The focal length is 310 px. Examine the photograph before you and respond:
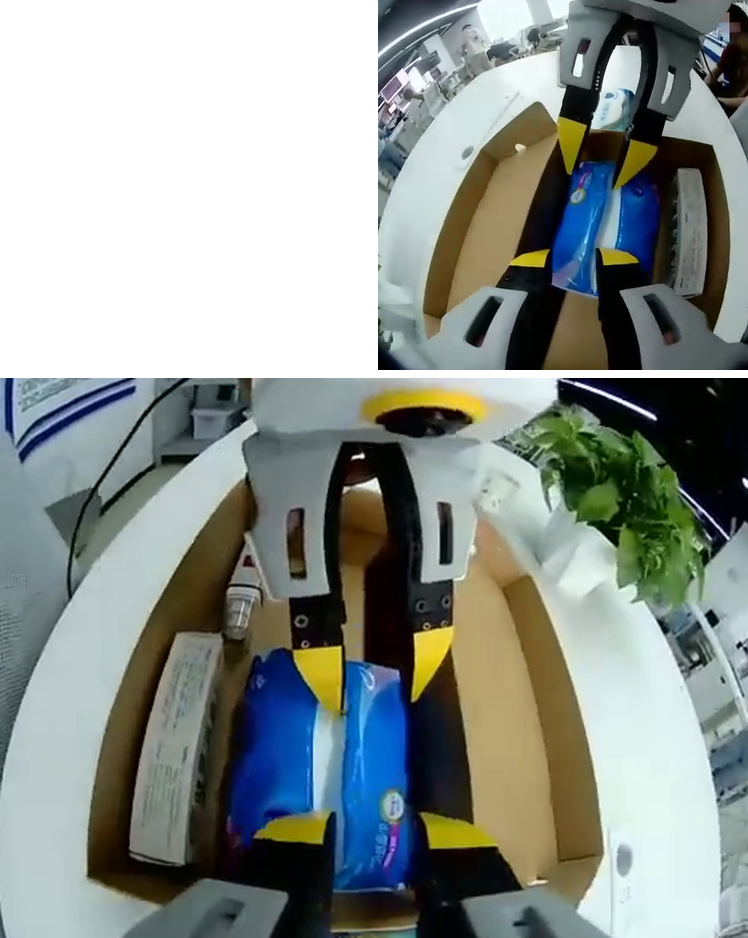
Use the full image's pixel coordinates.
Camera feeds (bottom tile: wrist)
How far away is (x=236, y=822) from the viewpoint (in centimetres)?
12.0

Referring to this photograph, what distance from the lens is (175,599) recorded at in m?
0.145

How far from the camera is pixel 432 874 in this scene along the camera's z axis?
65mm

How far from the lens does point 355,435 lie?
0.081 m

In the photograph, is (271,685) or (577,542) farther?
(577,542)

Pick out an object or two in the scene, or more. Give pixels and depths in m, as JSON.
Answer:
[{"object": "small bottle", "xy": [239, 602], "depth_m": 0.214}, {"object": "potted plant", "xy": [614, 490], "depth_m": 0.278}, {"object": "flat white printed carton", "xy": [175, 743], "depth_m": 0.117}, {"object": "soft blue plastic pack", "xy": [331, 758], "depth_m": 0.142}, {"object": "open cardboard shoe box", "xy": [540, 713], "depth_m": 0.254}]

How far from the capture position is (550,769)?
225 mm

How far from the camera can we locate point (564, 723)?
0.234 metres

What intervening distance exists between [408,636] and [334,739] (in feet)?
0.199

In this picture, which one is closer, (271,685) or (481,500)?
(271,685)

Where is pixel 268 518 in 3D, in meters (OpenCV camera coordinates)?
(-0.037, -0.049, 0.098)

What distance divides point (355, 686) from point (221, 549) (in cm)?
14.5

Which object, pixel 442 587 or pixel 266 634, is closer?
pixel 442 587

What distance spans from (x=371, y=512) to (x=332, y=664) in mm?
183

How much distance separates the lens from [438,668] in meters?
0.168

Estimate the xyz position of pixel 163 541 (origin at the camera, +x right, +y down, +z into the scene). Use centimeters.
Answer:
(-22.3, -12.6, 26.3)

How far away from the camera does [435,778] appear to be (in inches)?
5.73

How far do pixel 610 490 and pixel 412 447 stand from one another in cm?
36.7
